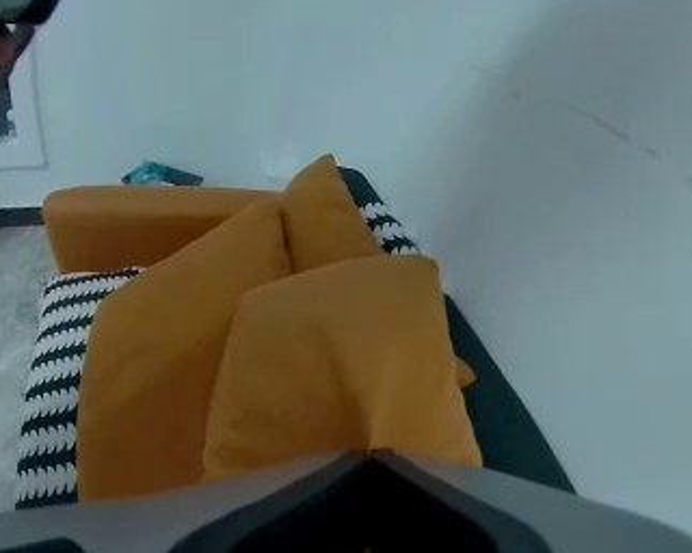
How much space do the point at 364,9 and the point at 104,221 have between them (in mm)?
743

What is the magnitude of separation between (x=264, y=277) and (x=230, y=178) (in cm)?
98.0

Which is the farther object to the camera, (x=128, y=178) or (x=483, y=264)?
(x=128, y=178)

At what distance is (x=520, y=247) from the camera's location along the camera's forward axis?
0.347 metres

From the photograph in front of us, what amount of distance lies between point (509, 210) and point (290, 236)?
30.4 cm

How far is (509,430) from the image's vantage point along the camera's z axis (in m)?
0.313

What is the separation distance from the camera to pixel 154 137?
1.038 metres

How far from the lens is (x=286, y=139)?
117.4cm

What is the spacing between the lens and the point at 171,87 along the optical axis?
937 millimetres

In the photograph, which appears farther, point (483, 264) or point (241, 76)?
point (241, 76)

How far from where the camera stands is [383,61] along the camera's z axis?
0.599 m

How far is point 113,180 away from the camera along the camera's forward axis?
1.089m

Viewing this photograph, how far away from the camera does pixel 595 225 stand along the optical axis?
0.265 m

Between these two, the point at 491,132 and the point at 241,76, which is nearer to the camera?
the point at 491,132

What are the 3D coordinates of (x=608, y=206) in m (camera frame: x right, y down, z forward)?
(0.245, -0.069, 0.252)

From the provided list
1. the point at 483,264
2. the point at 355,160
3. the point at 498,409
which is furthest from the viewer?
the point at 355,160

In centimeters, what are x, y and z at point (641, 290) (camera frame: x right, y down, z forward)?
(25.9, 1.0, 22.5)

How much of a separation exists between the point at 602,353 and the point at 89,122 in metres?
1.444

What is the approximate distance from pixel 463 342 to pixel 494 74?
0.353 meters

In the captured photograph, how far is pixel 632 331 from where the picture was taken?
0.755ft

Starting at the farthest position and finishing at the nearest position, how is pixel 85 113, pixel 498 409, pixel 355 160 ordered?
pixel 85 113, pixel 355 160, pixel 498 409

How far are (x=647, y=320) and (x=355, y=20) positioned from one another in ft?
2.831

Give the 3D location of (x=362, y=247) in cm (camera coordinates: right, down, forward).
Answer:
(2.2, -4.1, 45.0)
